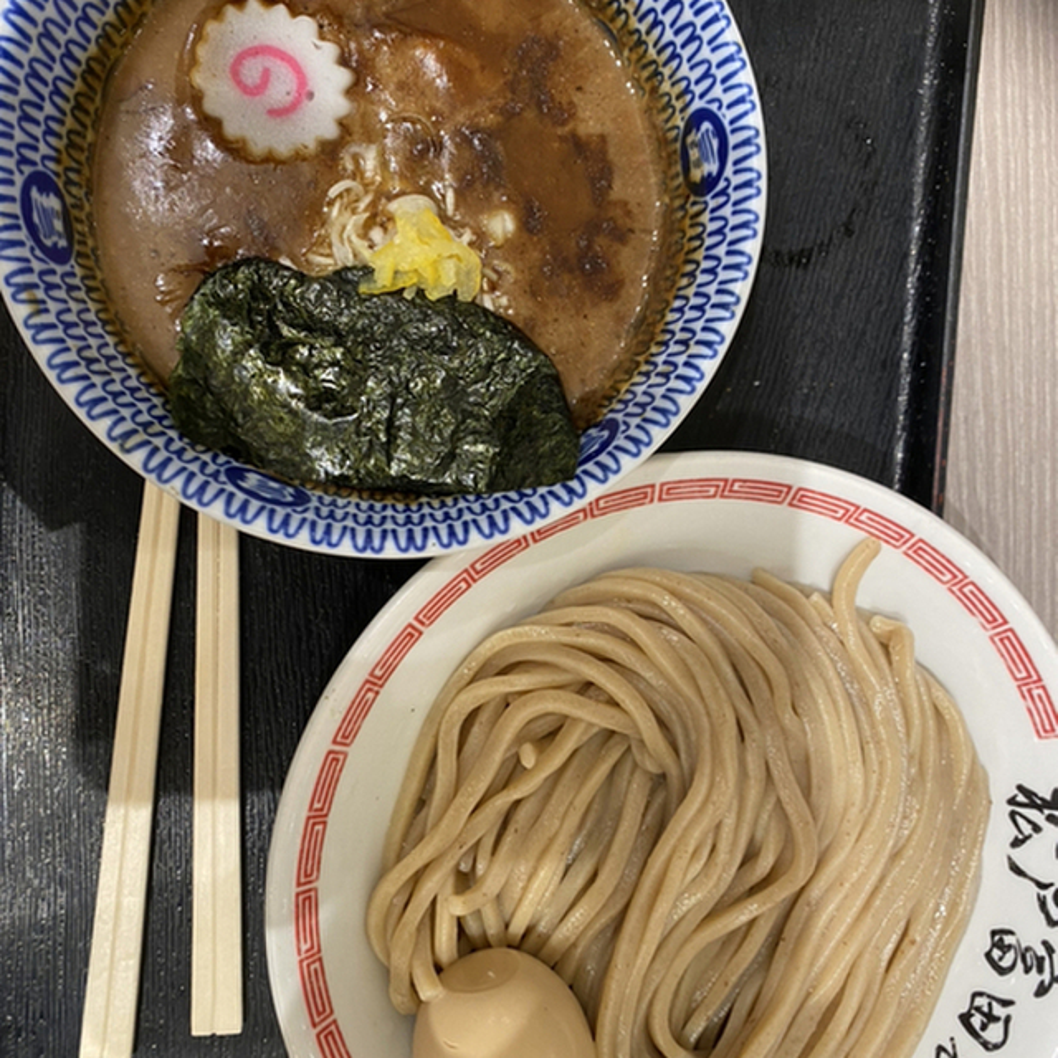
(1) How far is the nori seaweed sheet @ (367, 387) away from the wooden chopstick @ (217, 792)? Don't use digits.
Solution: twelve centimetres
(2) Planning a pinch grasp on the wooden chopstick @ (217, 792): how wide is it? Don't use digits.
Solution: one centimetre
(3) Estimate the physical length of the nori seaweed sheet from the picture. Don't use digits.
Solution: ten centimetres
